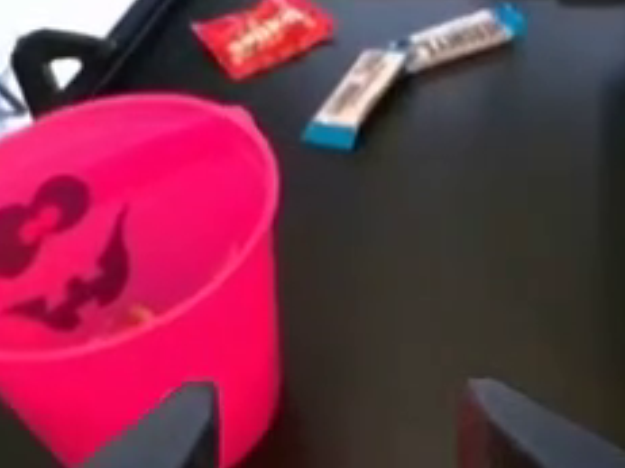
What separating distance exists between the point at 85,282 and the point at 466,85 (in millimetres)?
265

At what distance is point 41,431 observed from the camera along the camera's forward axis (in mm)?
332

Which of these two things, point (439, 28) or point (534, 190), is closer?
point (534, 190)

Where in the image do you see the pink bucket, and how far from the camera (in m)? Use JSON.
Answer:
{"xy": [96, 269], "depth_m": 0.417}

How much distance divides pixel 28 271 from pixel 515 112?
291mm

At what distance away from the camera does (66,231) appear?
400mm

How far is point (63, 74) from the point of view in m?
0.639

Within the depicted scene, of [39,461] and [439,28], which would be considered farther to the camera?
[439,28]

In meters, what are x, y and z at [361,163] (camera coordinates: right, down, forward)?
(0.026, -0.039, 0.506)

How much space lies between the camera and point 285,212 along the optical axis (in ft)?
1.594

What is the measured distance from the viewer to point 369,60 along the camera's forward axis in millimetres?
559

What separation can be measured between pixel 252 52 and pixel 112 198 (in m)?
0.230

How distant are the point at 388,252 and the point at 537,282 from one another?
0.243ft

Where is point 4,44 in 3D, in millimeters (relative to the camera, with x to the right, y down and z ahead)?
(-894, -547, 2483)

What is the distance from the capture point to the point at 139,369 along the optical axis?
288 millimetres

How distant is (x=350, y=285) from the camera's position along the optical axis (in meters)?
0.439

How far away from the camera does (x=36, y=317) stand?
1.301 ft
